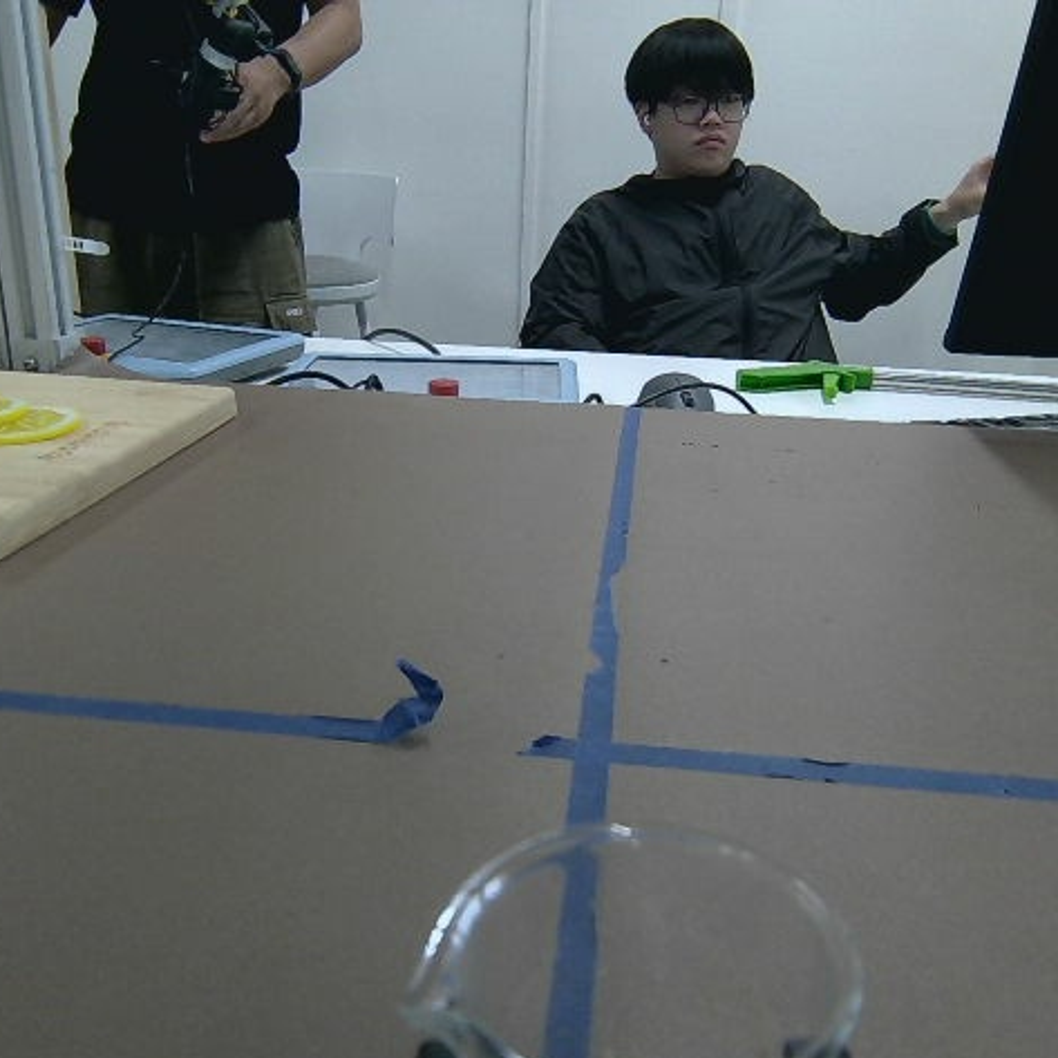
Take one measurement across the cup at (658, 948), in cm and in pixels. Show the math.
True size ≈ 9.1 cm
Endpoints: (426, 948), (853, 948)
Apparent size = 853 − 426 = 427 px
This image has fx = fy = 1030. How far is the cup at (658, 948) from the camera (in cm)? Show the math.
Distance = focal length × true size ÷ apparent size = 1030 × 9.1 ÷ 427 = 22.0 cm
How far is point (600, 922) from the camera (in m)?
0.229
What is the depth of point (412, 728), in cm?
29.7
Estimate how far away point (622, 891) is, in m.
0.236
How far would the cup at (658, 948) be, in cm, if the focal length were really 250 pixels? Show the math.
Distance = focal length × true size ÷ apparent size = 250 × 9.1 ÷ 427 = 5.3 cm
